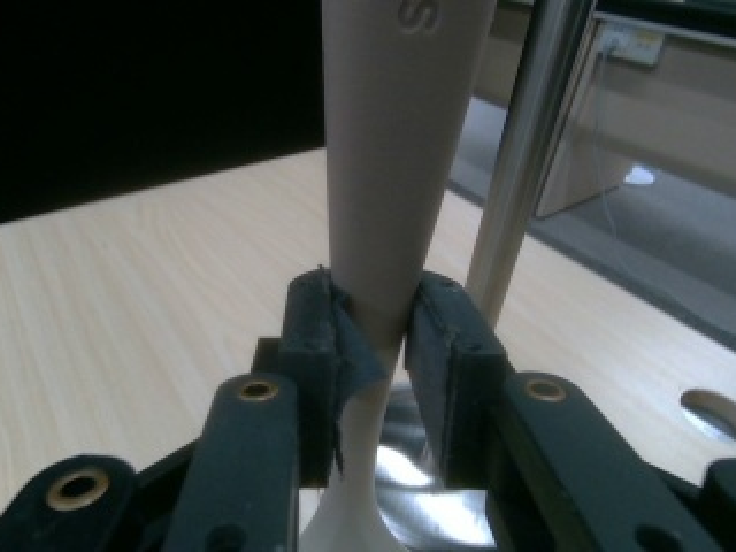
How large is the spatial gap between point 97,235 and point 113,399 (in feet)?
0.750

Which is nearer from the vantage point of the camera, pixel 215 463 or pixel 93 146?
pixel 215 463

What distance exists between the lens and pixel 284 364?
0.074 metres

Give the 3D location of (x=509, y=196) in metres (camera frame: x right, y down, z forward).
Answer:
(0.055, -0.031, 0.203)

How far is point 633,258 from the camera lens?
192.2 cm

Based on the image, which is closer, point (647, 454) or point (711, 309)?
point (647, 454)

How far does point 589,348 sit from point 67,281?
1.541ft

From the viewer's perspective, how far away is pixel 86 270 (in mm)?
458

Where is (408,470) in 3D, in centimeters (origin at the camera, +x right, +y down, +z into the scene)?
(2.5, 12.4, 32.2)

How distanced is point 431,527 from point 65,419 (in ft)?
0.828

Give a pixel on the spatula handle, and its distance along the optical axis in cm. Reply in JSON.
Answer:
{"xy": [389, 148], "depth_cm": 7.1}

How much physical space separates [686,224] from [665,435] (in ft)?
6.956

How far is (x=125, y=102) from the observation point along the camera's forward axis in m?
0.693

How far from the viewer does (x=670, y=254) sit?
197.1 centimetres

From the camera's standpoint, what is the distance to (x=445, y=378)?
0.256 ft

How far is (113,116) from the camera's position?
690mm

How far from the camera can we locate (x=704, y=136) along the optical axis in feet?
5.099

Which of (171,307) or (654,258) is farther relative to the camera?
(654,258)
